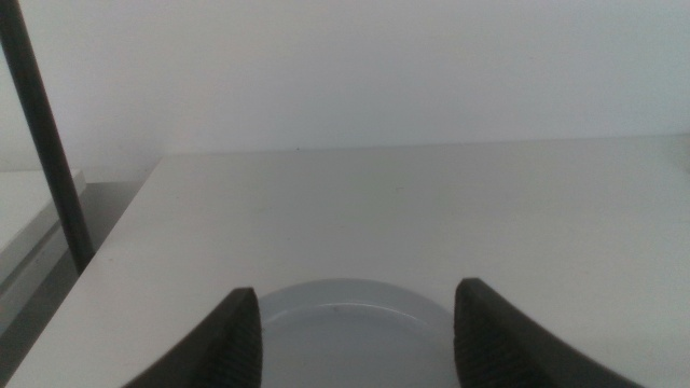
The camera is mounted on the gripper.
<question>remaining gripper advance to the dark pole at pixel x=49, y=140 in millimetres?</question>
<answer>288 millimetres</answer>
<question>remaining gripper advance to the grey bowl at pixel x=345, y=322 in millimetres?</question>
<answer>200 millimetres</answer>
<question>Lateral shift needed to align the end effector with the grey bowl at pixel x=345, y=322 in millimetres?</question>
<answer>Left 3 millimetres</answer>
<question>The dark pole at pixel x=49, y=140 sits on which side of the fingers, left or right?</question>
<answer>Left</answer>
<question>Up or down relative to the camera picture to get the arm pointing at the grey bowl at pixel x=345, y=322?</question>
<answer>Down</answer>
